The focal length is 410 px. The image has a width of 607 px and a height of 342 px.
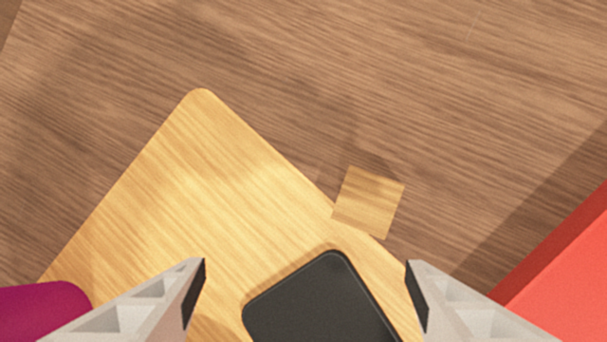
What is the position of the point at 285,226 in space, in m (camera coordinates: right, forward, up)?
(-0.010, 0.247, -0.033)

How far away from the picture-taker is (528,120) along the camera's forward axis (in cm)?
22.1

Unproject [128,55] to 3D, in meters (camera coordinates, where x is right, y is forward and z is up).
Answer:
(-0.117, 0.276, 0.077)

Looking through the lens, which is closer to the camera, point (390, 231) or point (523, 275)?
point (523, 275)

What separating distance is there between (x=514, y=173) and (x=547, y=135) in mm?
26

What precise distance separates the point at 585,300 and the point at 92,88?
319 millimetres

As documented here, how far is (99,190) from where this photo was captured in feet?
0.906

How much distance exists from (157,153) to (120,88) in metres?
0.052

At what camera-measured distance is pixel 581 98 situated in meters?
0.216

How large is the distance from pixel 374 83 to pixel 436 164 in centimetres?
5.9

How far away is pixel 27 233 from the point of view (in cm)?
28.7

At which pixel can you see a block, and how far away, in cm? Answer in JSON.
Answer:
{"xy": [367, 201], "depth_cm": 20.8}

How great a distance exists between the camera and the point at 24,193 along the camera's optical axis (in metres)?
0.289

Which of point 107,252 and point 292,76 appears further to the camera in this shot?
point 107,252

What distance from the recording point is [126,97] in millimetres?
275

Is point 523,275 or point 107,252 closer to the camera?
point 523,275

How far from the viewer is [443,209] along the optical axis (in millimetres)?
228

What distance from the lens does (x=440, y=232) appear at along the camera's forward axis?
22.8 cm
